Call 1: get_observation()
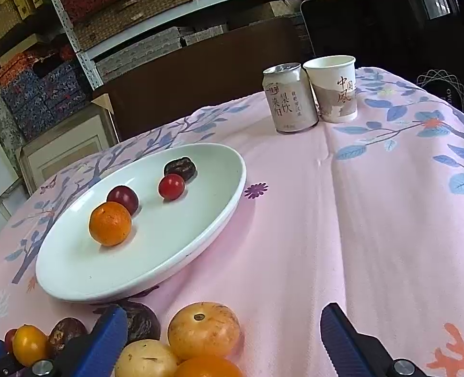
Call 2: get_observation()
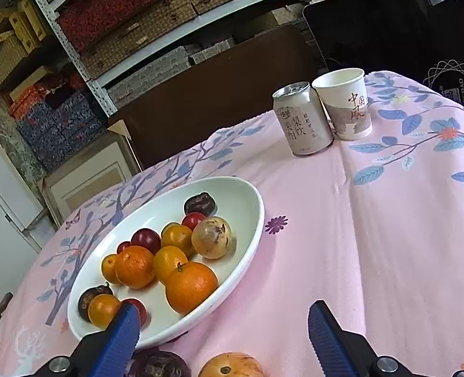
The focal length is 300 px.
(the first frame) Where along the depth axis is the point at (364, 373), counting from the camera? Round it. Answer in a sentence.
The point at (364, 373) is at a depth of 3 inches.

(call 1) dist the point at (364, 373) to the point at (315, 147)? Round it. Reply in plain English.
Straight-line distance, the point at (364, 373) to the point at (315, 147): 12 inches.

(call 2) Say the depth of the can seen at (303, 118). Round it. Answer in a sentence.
Relative to the camera, the can seen at (303, 118) sits at a depth of 14 inches.

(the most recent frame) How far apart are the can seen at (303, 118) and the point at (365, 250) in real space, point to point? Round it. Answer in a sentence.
Between the can seen at (303, 118) and the point at (365, 250), the distance is 8 inches.

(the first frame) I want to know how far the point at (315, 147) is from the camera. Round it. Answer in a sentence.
Relative to the camera, the point at (315, 147) sits at a depth of 13 inches.

